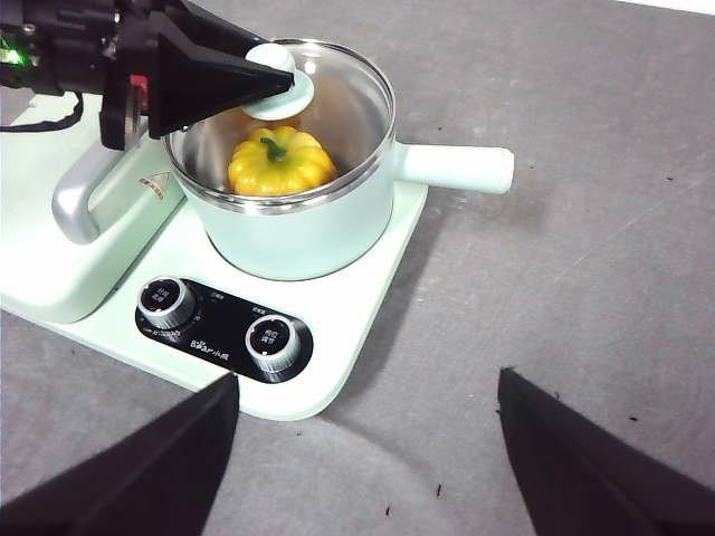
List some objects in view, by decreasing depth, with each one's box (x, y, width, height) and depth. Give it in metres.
- yellow pumpkin: [228, 126, 108, 71], 0.369 m
- light green cooking pot: [164, 40, 350, 240], 0.330 m

